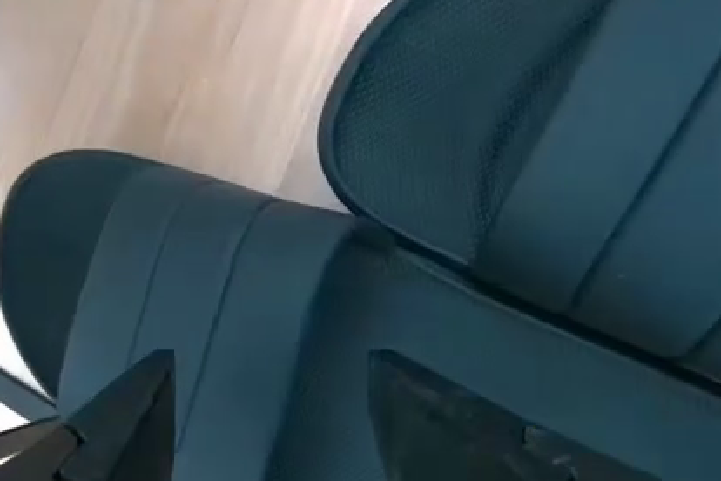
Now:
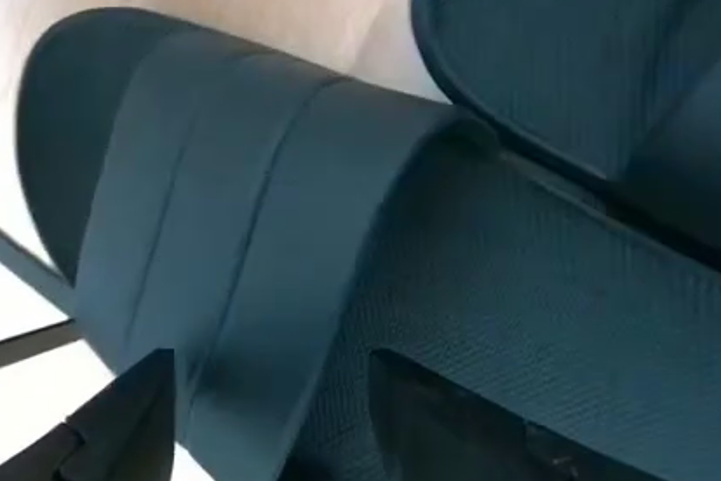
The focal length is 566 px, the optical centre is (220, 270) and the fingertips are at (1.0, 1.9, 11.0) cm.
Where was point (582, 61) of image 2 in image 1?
[437, 181]
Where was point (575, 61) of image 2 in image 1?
[433, 181]
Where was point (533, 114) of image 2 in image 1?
[411, 219]
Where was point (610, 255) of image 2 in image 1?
[482, 320]
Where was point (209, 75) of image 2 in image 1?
[174, 200]
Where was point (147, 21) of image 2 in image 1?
[119, 159]
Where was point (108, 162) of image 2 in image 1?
[90, 277]
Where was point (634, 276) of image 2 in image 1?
[502, 335]
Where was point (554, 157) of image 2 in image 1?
[429, 250]
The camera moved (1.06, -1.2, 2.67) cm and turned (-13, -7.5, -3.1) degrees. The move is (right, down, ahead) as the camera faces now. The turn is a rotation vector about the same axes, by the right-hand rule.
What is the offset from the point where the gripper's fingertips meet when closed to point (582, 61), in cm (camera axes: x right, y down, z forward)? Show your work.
Same point in image 1: (437, 181)
Lens distortion: small, but the point shifts too little to triangulate reliably
Estimated depth ≈ 10.0 cm
Right of the camera = (x − centre x) × depth / focal length = (582 − 220) × 10.0 / 566 = 6.4 cm
Down from the camera = (y − centre y) × depth / focal length = (61 − 270) × 10.0 / 566 = -3.7 cm
Offset = (right, down, depth) − fingertips = (6.4, -3.7, 10.0) − (1.0, 1.9, 11.0) = (5.4, -5.6, -1.0) cm
Between the fingers? no
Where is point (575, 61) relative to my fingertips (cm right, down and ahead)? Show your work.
Same point in image 1: (433, 181)
Lens distortion: small, but the point shifts too little to triangulate reliably
Estimated depth ≈ 10.0 cm
Right of the camera = (x − centre x) × depth / focal length = (575 − 220) × 10.0 / 566 = 6.3 cm
Down from the camera = (y − centre y) × depth / focal length = (61 − 270) × 10.0 / 566 = -3.7 cm
Offset = (right, down, depth) − fingertips = (6.3, -3.7, 10.0) − (1.0, 1.9, 11.0) = (5.3, -5.6, -1.0) cm
Between the fingers? no
